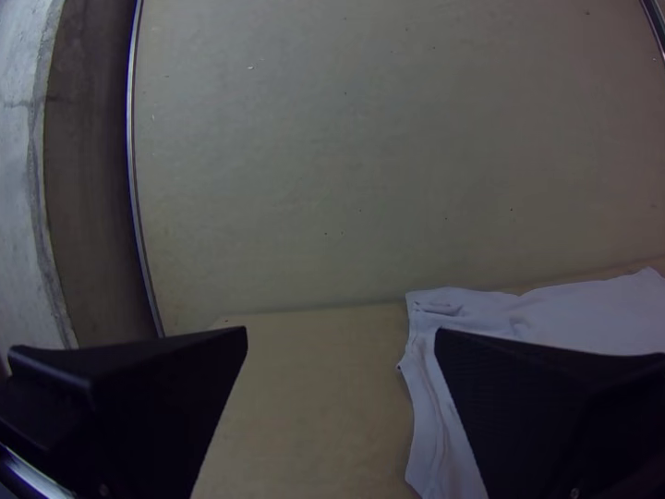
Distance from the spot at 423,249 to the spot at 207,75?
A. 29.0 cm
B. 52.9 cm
B.
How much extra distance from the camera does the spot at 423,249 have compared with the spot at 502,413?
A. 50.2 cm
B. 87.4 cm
A.
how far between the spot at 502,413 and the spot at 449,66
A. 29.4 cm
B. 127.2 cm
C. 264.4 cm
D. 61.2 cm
D.
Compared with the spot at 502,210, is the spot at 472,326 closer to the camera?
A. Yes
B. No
A.
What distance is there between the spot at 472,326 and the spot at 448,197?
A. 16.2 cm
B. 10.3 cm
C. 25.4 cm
C.
